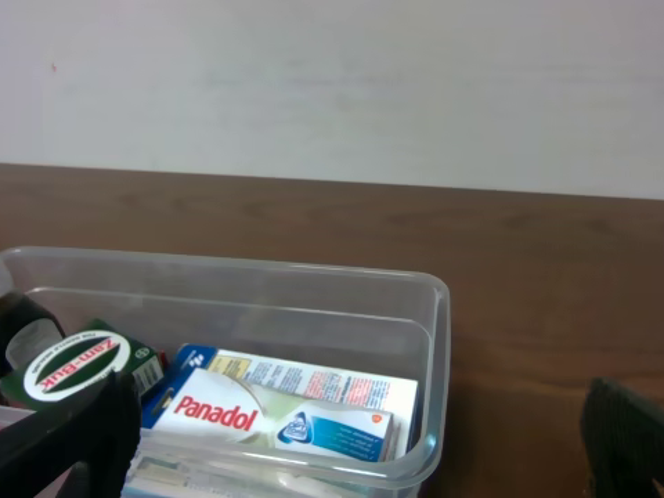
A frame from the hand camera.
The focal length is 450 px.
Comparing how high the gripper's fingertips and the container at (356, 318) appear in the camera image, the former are lower.
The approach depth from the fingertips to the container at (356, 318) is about 17.0 cm.
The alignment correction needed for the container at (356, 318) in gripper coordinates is 0.3 cm left and 8.9 cm down.
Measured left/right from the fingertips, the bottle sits 21.3 cm left.
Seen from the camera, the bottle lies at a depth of 27.3 cm.
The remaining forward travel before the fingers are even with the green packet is 14.4 cm.
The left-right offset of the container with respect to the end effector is 0.3 cm left.
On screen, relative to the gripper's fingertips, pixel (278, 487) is lower.
